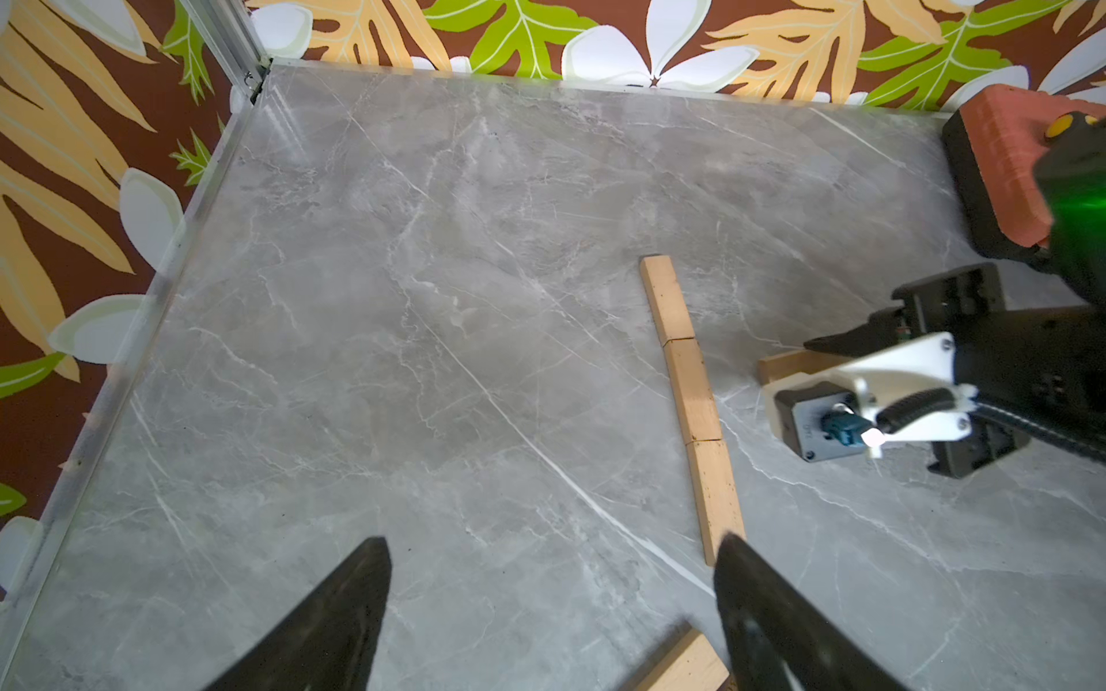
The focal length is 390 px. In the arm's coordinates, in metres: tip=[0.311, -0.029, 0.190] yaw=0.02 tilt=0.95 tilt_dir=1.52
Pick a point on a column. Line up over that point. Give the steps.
Column: at (690, 407)
Where the gripper would land: (524, 556)
Offset right in the image ≈ 0.120 m
Offset up in the image ≈ 0.092 m
Image right, in the arm's axes = (cos(yaw), sin(yaw)) = (cos(0.02), sin(0.02)) = (1.000, 0.020)
Image up, in the arm's axes = (-sin(yaw), cos(yaw)) = (-0.020, 1.000)
Move = offset right × image right + offset up × image up = 0.120 × (1.000, 0.020) + 0.092 × (-0.020, 1.000) = (0.118, 0.094) m
Target = tip + move = (0.311, -0.029) + (0.118, 0.094) = (0.429, 0.065) m
Distance to move = √(0.118² + 0.094²) = 0.151 m
Lined up already (within 0.02 m)? 0.151 ≥ 0.02, so no
